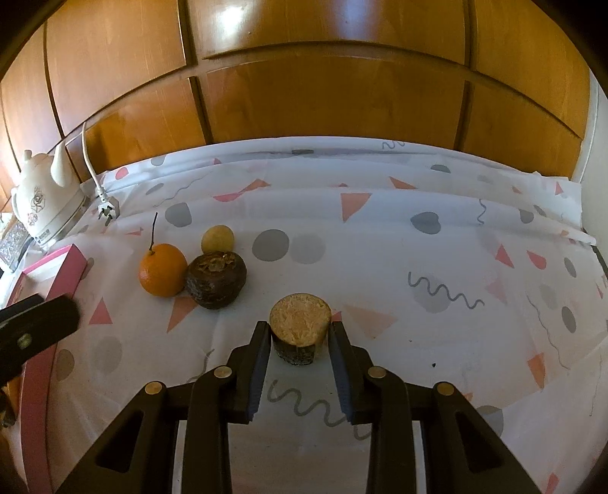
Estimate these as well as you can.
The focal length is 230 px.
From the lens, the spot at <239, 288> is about 15 centimeters away.
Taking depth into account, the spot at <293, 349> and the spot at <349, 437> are 6 centimeters apart.
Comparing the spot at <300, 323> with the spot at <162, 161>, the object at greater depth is the spot at <162, 161>.
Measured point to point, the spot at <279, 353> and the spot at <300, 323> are 2 centimeters apart.
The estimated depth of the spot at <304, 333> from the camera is 11 centimeters.
